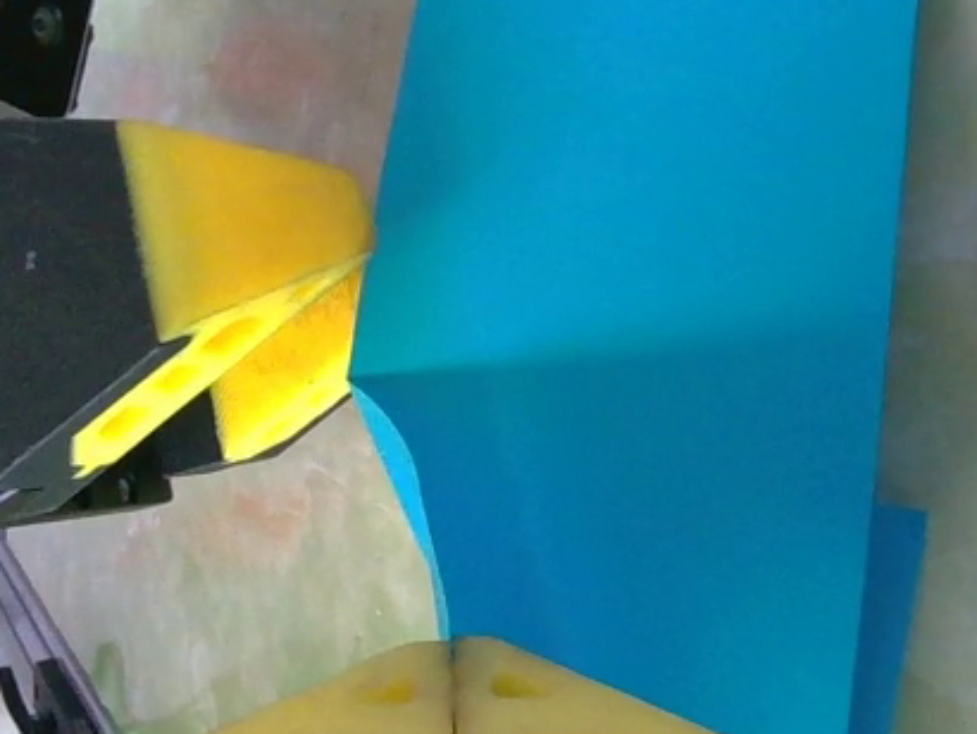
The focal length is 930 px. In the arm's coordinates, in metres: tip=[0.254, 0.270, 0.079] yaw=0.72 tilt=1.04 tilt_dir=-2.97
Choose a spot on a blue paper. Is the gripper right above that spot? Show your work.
Blue paper: at (627, 303)
Spot straight below the gripper: (774, 599)
Offset right in the picture: about -0.023 m
Offset up in the picture: about 0.040 m
Picture right, in the arm's axes = (cos(yaw), sin(yaw)) = (cos(0.72), sin(0.72)) = (0.752, 0.659)
Picture up, in the arm's axes = (-sin(yaw), cos(yaw)) = (-0.659, 0.752)
Move = offset right * picture right + offset up * picture up = -0.023 * (0.752, 0.659) + 0.040 * (-0.659, 0.752) = (-0.044, 0.015) m
Goal = tip + move = (0.254, 0.270) + (-0.044, 0.015) = (0.210, 0.285) m
Length of the move = sqrt((-0.044)^2 + 0.015^2) = 0.046 m
Lined up (within 0.02 m)? 0.046 >= 0.02, so no
